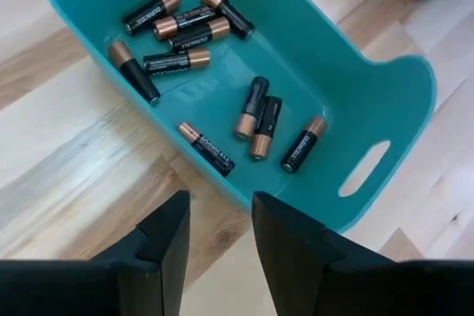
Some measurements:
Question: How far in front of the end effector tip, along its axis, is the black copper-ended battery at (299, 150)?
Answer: around 111 mm

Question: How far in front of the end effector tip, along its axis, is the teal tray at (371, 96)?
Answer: around 113 mm

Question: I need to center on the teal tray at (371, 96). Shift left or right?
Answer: right

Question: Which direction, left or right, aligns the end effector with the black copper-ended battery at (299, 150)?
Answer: right

